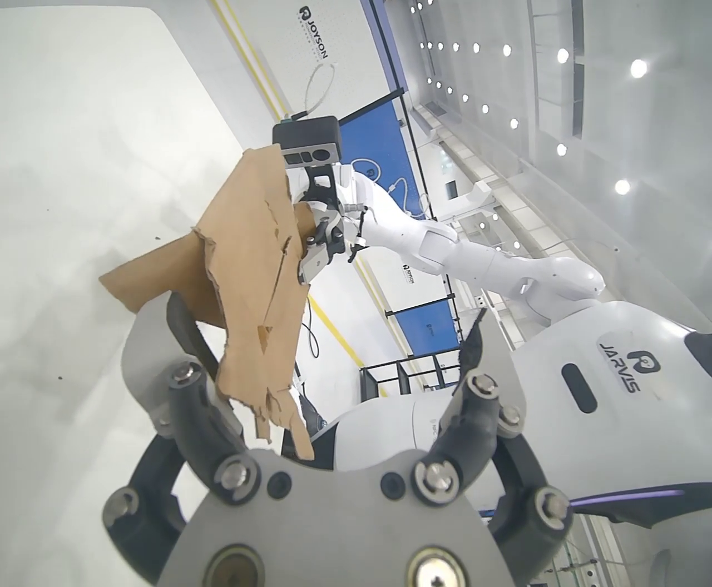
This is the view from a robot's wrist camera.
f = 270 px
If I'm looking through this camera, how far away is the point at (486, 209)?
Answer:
5.597 m
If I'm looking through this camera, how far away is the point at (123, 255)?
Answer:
0.277 m
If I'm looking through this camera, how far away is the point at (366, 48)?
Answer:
2.226 m
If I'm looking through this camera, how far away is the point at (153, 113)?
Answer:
0.363 m
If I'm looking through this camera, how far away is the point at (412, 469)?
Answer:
0.060 m
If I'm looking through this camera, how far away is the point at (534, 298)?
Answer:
0.518 m
